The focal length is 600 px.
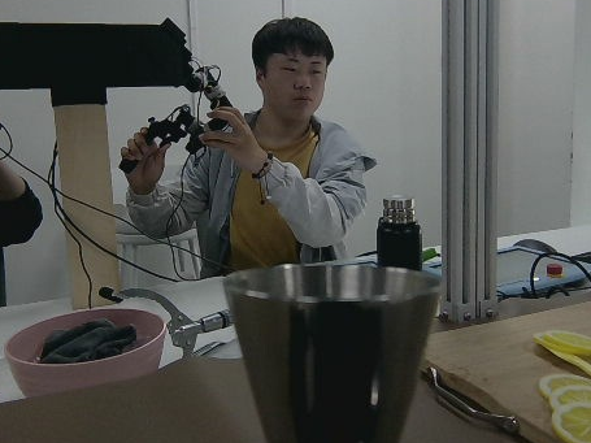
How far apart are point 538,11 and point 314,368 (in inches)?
107.13

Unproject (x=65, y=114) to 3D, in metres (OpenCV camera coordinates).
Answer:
(-0.429, -0.199, 1.111)

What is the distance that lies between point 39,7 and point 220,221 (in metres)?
1.260

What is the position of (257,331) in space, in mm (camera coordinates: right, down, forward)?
(-8, 23, 129)

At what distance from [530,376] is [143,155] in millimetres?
854

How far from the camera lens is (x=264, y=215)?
156.4 centimetres

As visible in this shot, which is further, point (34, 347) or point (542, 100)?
point (542, 100)

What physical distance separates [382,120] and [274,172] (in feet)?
5.626

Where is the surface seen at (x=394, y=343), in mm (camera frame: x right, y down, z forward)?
(21, 26, 129)

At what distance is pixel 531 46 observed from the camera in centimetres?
253.9

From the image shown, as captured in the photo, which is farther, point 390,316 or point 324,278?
point 324,278

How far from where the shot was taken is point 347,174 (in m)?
1.466

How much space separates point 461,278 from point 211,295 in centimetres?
61.3

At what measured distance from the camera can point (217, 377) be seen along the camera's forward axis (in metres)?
0.617

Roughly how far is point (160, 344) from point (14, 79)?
0.618 m

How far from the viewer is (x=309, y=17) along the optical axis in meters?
2.653

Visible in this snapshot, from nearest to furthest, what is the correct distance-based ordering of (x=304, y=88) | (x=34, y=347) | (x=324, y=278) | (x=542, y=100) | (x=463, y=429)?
(x=324, y=278)
(x=463, y=429)
(x=34, y=347)
(x=304, y=88)
(x=542, y=100)

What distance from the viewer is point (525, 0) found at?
2539 millimetres

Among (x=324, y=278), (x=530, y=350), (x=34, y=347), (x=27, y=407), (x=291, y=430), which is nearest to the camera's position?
(x=291, y=430)

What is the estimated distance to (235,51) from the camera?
8.331 ft

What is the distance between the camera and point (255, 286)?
0.470 ft

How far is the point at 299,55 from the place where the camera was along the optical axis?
1401mm

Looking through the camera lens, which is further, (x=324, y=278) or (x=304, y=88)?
(x=304, y=88)
